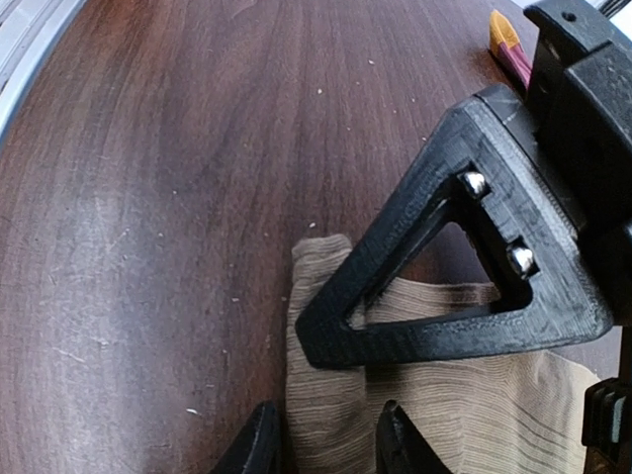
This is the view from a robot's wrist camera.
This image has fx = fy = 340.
> The small roll located at column 333, row 397 is how far from the camera? (in millimetres)
99
> Is point column 498, row 233 nearer to the point the photo was taken from than point column 516, row 87? True or false?
True
> i need the depth for point column 71, row 190
(in millimetres)
97
> What's the distance between the small roll located at column 333, row 397 and point column 71, row 190? (in millimetres)
112
> Determine the distance from point column 148, row 333 to point column 141, row 269. (in millimetres)
20
> Looking at this photo, would you say point column 114, row 96 is nearer to the camera than point column 148, row 333? True or false?
False
> Need depth of point column 141, row 269 from the camera. (in millimetres)
98
